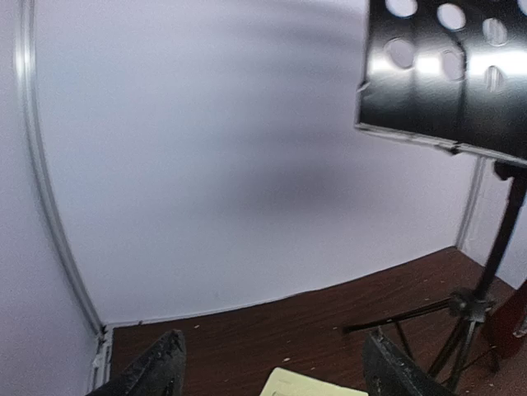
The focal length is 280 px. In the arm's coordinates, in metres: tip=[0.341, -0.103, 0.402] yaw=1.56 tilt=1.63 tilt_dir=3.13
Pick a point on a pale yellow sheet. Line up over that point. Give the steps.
Pale yellow sheet: at (284, 383)
Where the gripper would land: below the image
Offset right in the image ≈ 0.019 m
Offset up in the image ≈ 0.223 m
Image right, in the arm's axes = (cos(yaw), sin(yaw)) = (cos(1.56), sin(1.56)) = (0.011, 1.000)
Image up, in the arm's axes = (-sin(yaw), cos(yaw)) = (-1.000, 0.011)
Move = offset right * image right + offset up * image up = 0.019 * (0.011, 1.000) + 0.223 * (-1.000, 0.011) = (-0.223, 0.021) m
Goal = tip + move = (0.341, -0.103) + (-0.223, 0.021) = (0.118, -0.082) m
Length of the move = sqrt((-0.223)^2 + 0.021^2) = 0.224 m
Lined up to begin with (within 0.02 m)? 0.224 >= 0.02, so no
